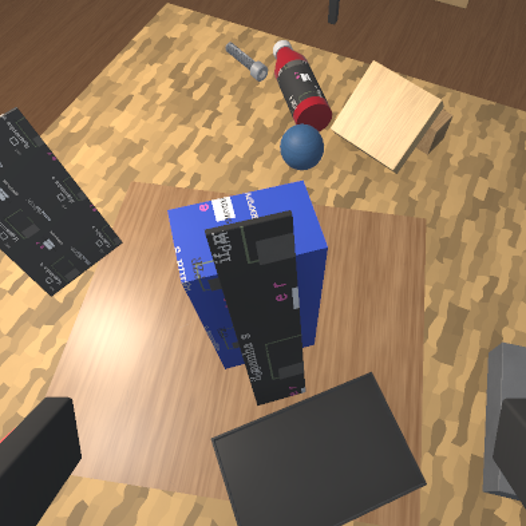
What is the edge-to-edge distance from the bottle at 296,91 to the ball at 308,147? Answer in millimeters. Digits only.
18

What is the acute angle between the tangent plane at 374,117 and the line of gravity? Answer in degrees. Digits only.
53

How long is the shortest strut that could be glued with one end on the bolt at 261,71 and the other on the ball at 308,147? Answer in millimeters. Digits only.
142

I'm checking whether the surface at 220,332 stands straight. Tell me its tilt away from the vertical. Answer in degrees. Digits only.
0

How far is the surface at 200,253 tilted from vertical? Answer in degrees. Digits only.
90

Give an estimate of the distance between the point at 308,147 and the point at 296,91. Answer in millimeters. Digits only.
105

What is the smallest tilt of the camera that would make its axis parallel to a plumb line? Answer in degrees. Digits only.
29

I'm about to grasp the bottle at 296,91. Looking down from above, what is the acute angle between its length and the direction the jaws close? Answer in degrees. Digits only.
72

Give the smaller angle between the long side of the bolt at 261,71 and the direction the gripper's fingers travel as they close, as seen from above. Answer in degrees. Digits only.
48

